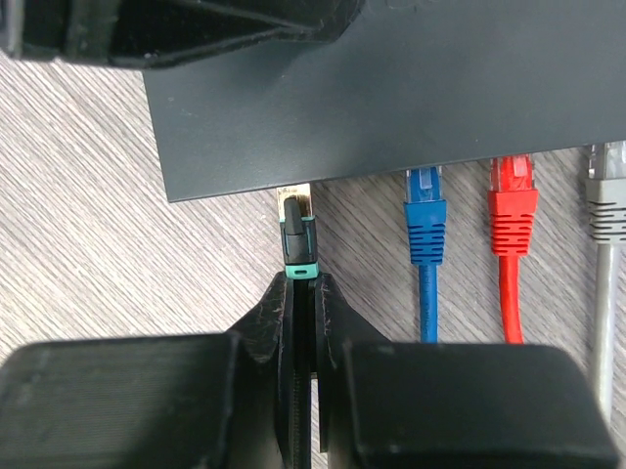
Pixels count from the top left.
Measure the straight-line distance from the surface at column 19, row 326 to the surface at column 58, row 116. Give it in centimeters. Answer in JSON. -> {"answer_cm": 9.6}
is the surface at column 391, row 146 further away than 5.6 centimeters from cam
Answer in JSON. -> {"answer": true}
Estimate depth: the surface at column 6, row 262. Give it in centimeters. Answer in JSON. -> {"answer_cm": 16.5}
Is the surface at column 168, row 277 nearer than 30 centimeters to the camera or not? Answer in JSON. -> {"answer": true}
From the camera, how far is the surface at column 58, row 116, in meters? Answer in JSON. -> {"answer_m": 0.150}
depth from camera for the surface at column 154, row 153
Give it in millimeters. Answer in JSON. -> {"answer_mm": 149}
